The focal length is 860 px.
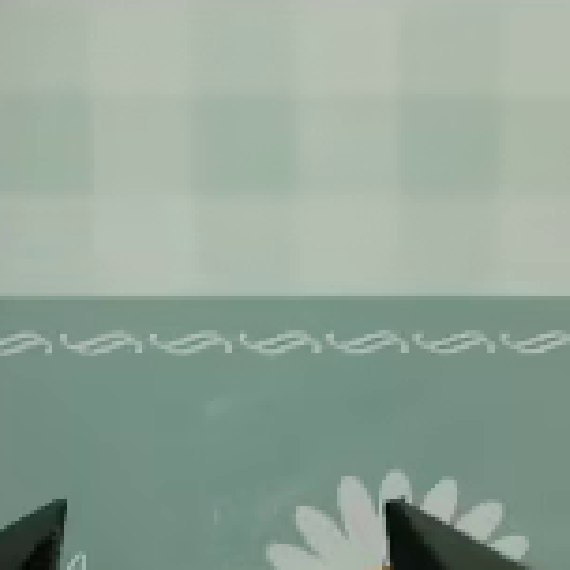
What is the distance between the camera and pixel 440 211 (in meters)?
0.358

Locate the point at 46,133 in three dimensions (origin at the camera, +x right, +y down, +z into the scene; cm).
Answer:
(-9.3, -6.0, 33.7)

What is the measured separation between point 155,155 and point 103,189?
25 mm

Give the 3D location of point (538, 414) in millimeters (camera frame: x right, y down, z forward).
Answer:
(106, 55, 367)

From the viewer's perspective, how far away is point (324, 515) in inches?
14.08

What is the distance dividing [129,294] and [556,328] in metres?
0.177

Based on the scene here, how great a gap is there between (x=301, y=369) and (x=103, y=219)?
0.101 m

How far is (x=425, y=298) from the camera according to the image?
35.9 cm

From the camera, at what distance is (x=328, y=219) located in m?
0.352

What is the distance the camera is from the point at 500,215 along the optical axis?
361mm

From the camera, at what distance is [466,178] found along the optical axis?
14.11 inches

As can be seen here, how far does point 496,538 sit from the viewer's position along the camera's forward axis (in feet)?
1.205

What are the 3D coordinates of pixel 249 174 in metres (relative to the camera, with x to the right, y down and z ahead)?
(-0.014, -0.044, 0.347)

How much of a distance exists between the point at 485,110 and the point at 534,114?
20mm

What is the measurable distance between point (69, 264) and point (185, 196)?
0.176 ft

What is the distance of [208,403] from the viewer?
0.350 m

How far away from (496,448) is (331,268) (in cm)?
10.4

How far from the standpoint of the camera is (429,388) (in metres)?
0.361
